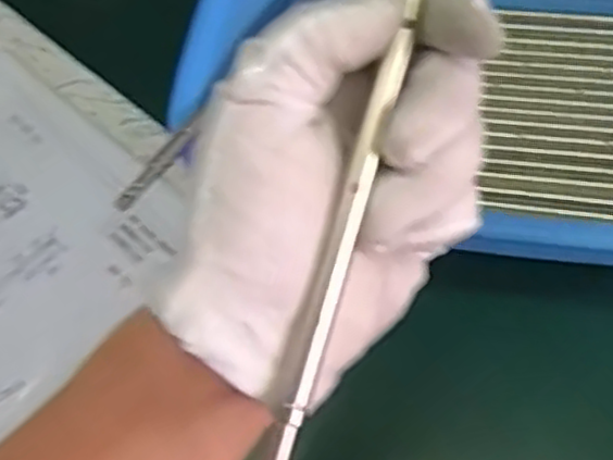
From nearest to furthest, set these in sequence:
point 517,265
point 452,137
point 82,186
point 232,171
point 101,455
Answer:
point 232,171 → point 452,137 → point 101,455 → point 517,265 → point 82,186

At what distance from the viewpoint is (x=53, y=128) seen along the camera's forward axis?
1.466 ft

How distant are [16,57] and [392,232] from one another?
33.8 centimetres

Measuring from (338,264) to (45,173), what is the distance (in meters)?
0.277

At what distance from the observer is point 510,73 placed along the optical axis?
0.420m

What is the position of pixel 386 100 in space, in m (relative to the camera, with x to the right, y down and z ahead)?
(0.021, -0.034, 0.200)

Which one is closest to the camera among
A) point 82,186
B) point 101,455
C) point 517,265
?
point 101,455

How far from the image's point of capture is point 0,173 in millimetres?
435

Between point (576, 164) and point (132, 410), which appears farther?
point (576, 164)

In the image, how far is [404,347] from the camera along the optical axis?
0.388 metres

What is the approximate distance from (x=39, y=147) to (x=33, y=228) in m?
0.051

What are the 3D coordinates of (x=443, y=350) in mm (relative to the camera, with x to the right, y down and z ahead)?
(68, 58, 389)

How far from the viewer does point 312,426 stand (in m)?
0.385

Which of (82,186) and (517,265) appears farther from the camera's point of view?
(82,186)

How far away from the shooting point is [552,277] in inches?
15.06

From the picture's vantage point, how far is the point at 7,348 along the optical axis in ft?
1.300

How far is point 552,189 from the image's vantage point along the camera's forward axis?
38.9 centimetres

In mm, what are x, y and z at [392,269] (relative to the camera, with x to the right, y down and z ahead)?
(24, 10, 219)

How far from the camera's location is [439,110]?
0.655 feet

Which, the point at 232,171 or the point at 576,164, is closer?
the point at 232,171

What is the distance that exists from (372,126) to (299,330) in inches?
2.15

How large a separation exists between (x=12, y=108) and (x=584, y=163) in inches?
12.48
